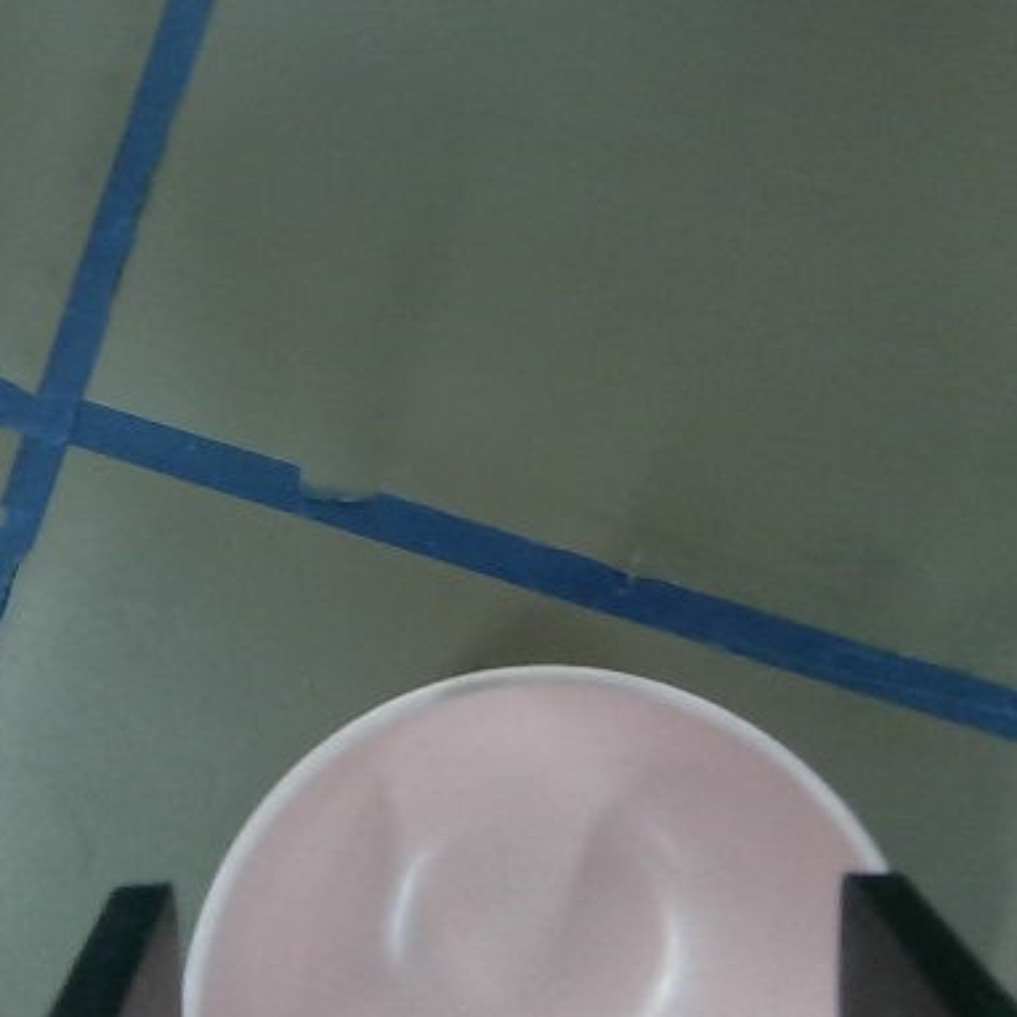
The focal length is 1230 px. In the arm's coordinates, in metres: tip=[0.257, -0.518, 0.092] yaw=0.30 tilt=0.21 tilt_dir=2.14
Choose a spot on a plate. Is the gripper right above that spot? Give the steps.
Plate: at (540, 888)
Going straight down, the gripper lands at: (501, 810)
Offset right in the picture: about 0.008 m
Offset up in the picture: about -0.016 m
Picture right, in the arm's axes = (cos(yaw), sin(yaw)) = (cos(0.30), sin(0.30)) = (0.955, 0.296)
Picture up, in the arm's axes = (-sin(yaw), cos(yaw)) = (-0.296, 0.955)
Move = offset right * picture right + offset up * picture up = 0.008 * (0.955, 0.296) + (-0.016) * (-0.296, 0.955) = (0.012, -0.013) m
New position = tip + move = (0.257, -0.518) + (0.012, -0.013) = (0.269, -0.531) m
Length of the move = sqrt(0.012^2 + (-0.013)^2) = 0.018 m
Lined up (within 0.02 m)? 0.018 < 0.02, so yes
